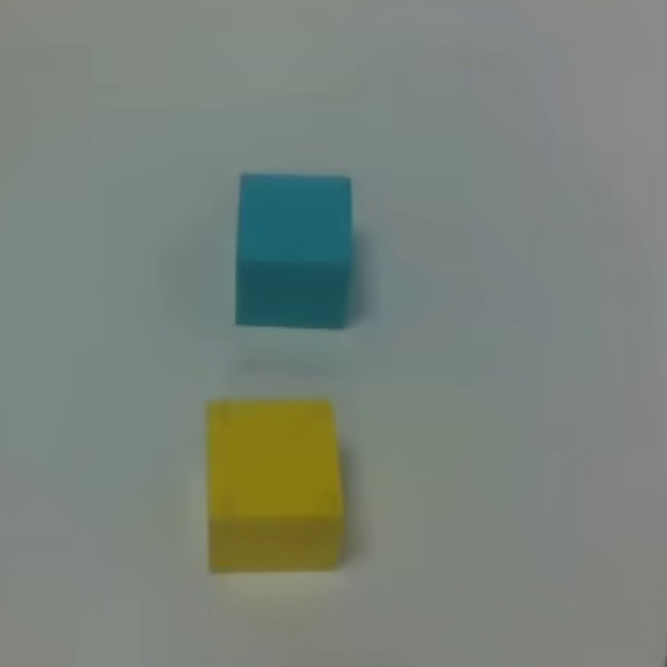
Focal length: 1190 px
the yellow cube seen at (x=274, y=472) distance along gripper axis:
214 millimetres.
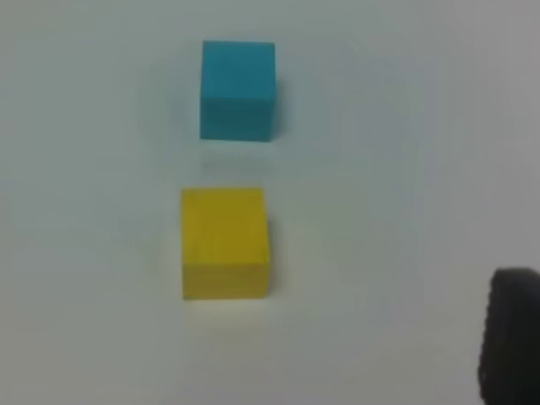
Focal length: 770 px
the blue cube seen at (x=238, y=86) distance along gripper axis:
287 millimetres.
